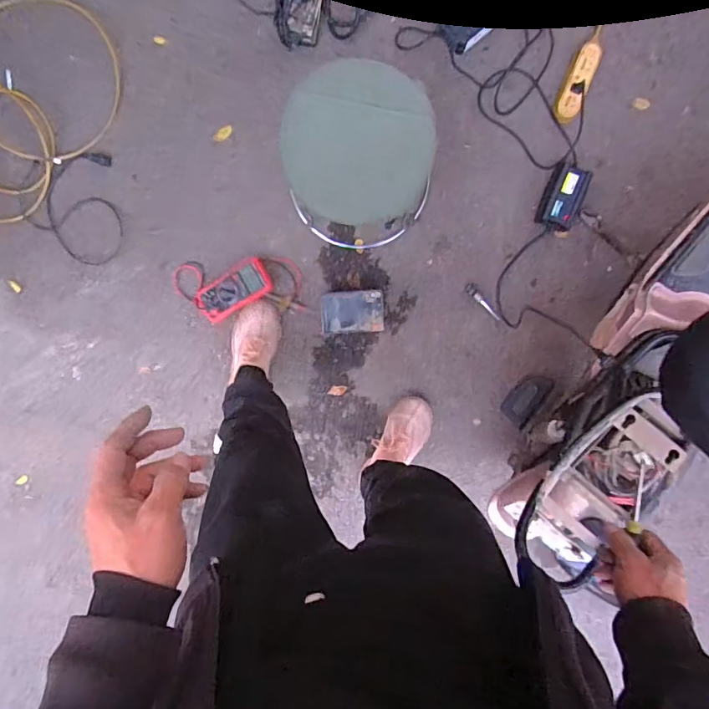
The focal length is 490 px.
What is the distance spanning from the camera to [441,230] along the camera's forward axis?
1.204 meters

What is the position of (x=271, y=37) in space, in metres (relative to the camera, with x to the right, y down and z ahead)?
(-0.194, -0.739, 1.138)

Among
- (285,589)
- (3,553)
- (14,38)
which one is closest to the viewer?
(285,589)

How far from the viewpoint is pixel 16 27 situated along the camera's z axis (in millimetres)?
1120

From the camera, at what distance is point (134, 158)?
3.901ft

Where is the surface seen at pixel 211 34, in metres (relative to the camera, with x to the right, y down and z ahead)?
(-0.339, -0.757, 1.157)

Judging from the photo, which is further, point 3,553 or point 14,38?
point 3,553

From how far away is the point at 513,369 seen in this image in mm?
1273

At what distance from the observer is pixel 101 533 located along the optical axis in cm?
35.6

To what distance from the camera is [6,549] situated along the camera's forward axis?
138.9cm

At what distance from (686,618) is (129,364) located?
1.253m

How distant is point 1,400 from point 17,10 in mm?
945

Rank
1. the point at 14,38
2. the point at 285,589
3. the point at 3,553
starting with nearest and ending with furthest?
the point at 285,589, the point at 14,38, the point at 3,553

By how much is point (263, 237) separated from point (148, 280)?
32.2cm

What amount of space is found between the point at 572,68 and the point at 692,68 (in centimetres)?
28.4

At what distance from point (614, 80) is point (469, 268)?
518mm

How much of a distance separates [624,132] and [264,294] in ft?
3.050

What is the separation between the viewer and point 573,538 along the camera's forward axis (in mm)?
861

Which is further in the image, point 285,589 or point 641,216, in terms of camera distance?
point 641,216

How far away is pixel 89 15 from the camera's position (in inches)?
43.38

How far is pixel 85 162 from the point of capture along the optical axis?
3.893ft

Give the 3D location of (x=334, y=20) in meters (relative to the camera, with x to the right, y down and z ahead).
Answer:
(-0.045, -0.768, 1.123)
